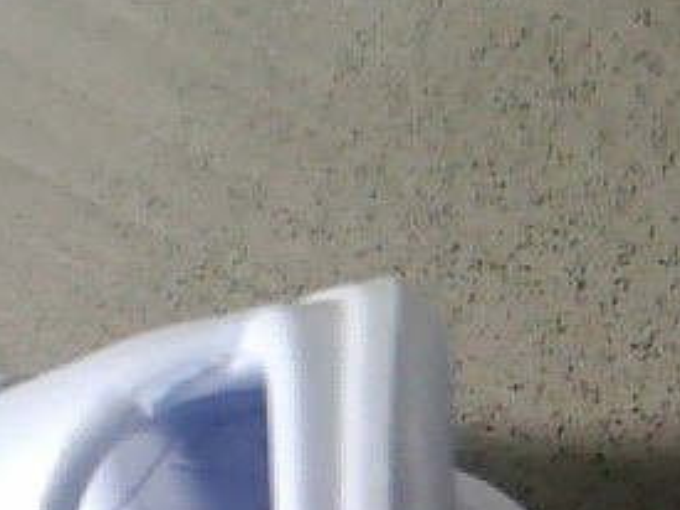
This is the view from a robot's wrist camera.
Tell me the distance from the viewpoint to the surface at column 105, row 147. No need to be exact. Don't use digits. Sixty-six centimetres.
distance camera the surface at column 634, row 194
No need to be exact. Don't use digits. Thirty-four centimetres.
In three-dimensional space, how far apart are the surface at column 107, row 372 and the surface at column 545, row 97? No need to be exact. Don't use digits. Twenty-eight centimetres.
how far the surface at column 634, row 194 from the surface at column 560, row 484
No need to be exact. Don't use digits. Eight centimetres.
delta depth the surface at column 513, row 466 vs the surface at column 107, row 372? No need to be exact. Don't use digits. Twenty centimetres.
